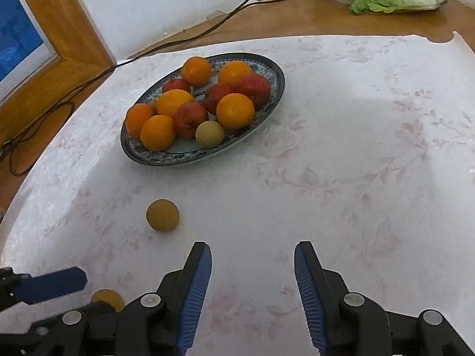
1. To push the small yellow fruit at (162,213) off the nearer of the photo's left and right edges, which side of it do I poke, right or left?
right
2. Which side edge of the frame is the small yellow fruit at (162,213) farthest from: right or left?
right
